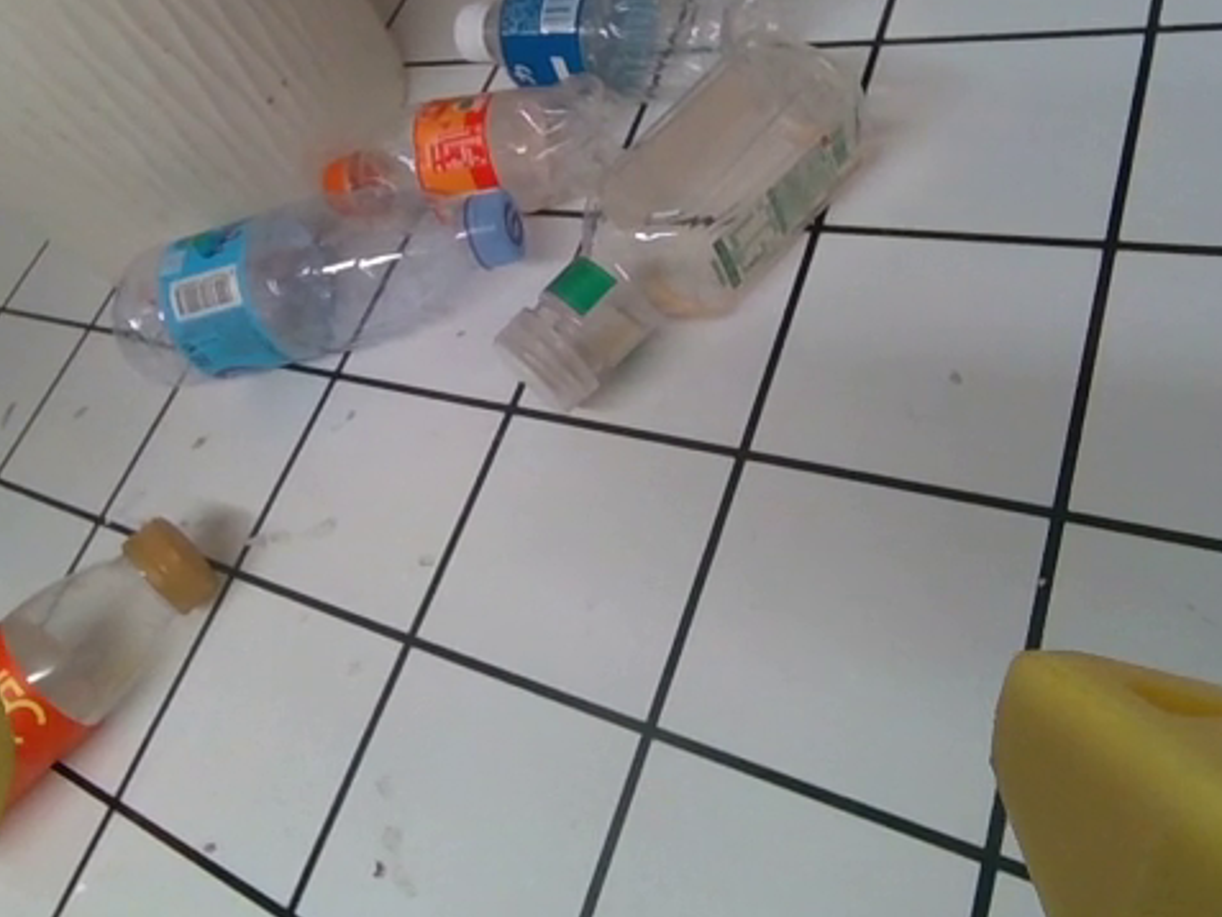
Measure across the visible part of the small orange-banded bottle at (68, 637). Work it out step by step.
True size ≈ 5.5 cm
Endpoints: (33, 598), (124, 699)
Apparent size = √((124 - 33)² + (699 - 598)²) = 136 px
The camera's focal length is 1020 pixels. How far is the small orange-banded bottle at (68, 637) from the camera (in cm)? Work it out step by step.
Depth = focal length · true size / apparent size = 1020 · 5.5 / 136 = 41.2 cm
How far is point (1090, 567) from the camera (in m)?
0.289
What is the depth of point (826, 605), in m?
0.317
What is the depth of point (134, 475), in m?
0.501
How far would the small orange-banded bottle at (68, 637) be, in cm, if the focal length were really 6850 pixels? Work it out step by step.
Depth = focal length · true size / apparent size = 6850 · 5.5 / 136 = 277.0 cm
